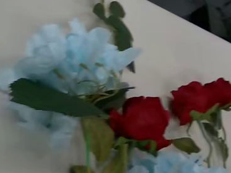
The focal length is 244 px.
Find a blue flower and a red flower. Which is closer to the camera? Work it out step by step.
Blue flower: at (75, 54), depth ≈ 23.7 cm
Red flower: at (142, 118), depth ≈ 30.7 cm
Comparison: 23.7 < 30.7
Answer: blue flower
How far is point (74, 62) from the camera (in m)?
0.24
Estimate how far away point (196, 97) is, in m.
0.42
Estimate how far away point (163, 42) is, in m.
0.51
